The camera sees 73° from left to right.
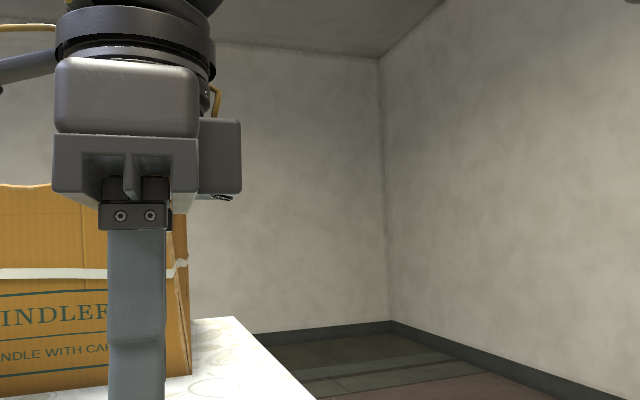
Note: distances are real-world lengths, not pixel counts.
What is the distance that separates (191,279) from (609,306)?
2893 mm

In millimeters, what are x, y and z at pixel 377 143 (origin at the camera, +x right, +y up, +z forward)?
(568, 559, 4281)

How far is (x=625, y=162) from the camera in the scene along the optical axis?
6.564ft

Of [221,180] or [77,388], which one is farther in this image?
[77,388]

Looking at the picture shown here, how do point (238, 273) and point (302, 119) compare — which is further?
point (302, 119)

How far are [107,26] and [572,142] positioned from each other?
2.533 metres

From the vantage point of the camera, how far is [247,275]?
3748 millimetres

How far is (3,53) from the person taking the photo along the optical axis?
3.327 metres

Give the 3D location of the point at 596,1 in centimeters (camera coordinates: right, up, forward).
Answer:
(136.4, 97.9, 213.6)

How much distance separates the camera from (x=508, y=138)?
269.9 centimetres

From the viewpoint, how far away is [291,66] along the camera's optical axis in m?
4.072

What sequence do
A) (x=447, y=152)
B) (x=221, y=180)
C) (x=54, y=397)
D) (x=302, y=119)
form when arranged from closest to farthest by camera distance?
(x=221, y=180)
(x=54, y=397)
(x=447, y=152)
(x=302, y=119)

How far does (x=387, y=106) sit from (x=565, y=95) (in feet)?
6.745

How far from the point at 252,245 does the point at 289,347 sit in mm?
925

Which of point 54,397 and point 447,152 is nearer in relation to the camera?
point 54,397

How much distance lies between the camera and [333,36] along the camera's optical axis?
12.634ft

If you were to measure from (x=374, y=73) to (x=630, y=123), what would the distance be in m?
2.688

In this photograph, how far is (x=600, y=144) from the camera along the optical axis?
2.118m

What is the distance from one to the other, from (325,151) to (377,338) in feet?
5.845

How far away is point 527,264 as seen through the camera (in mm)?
2556

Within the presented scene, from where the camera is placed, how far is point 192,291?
3.592 meters

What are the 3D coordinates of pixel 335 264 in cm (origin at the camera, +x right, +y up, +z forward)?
(14.4, -59.8, 401.4)

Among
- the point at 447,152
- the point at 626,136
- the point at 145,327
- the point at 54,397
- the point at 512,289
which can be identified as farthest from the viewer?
the point at 447,152
